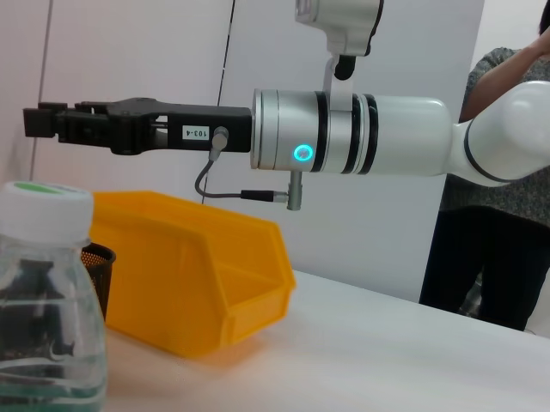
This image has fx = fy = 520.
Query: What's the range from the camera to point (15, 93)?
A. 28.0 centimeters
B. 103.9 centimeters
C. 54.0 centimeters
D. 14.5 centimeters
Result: C.
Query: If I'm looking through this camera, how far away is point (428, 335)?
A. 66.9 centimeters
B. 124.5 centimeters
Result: A.
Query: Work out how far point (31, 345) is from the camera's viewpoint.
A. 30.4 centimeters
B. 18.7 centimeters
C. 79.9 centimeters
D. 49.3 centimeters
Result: B.
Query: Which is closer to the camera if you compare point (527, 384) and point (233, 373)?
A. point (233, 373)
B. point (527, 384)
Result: A.
